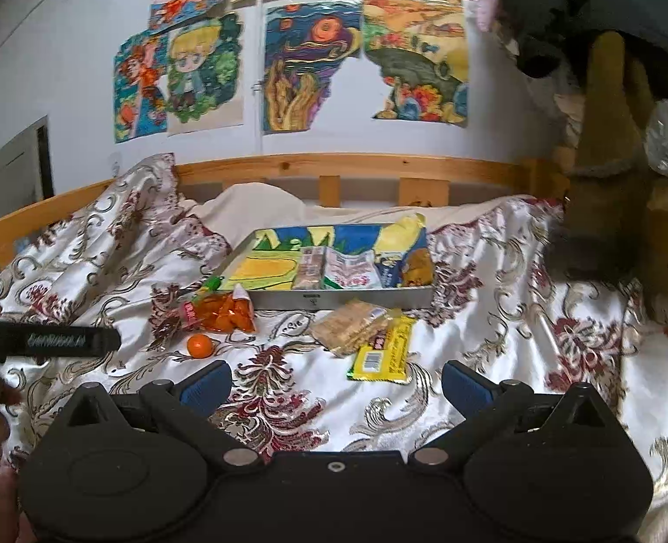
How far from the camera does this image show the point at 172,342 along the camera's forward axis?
39.4 cm

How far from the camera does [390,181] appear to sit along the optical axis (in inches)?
29.63

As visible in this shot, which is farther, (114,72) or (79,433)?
(114,72)

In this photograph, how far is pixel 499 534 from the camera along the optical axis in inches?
1.26

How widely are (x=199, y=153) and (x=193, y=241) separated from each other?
37.7 cm

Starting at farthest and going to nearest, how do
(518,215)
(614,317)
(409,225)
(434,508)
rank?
(409,225) > (518,215) > (614,317) > (434,508)

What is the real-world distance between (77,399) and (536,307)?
1.442 feet

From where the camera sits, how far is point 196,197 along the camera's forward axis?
829mm

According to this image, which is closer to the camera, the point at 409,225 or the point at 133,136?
the point at 409,225

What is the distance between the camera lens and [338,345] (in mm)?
339

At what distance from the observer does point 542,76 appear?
0.378m

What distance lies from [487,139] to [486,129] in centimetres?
2.5

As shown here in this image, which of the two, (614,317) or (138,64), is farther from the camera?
(138,64)

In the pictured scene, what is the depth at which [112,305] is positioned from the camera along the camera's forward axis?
39.4 centimetres

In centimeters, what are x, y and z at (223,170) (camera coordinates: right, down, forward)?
(-28.7, -26.6, 78.9)

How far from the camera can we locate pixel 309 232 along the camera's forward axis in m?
0.677

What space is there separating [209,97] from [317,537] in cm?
97.5

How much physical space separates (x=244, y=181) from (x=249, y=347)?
54.2cm

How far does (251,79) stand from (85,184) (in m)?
0.779

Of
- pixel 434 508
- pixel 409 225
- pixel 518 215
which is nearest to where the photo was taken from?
pixel 434 508

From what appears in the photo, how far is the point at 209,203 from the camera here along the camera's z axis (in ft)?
2.453

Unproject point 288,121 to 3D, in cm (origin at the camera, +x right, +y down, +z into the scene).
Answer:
(-11.9, -39.0, 78.0)

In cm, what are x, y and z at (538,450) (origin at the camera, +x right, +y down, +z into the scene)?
(4.1, 3.6, 4.9)
